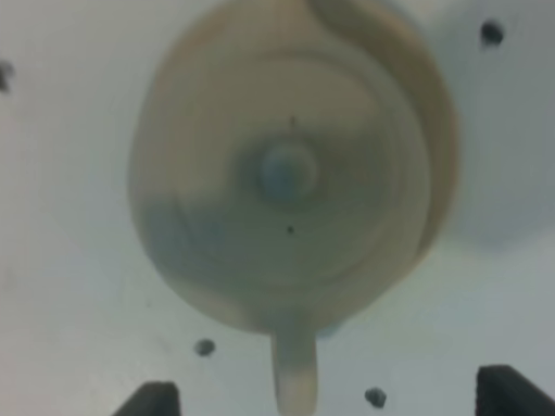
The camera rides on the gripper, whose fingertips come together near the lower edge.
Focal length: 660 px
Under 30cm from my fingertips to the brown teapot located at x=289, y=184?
Yes
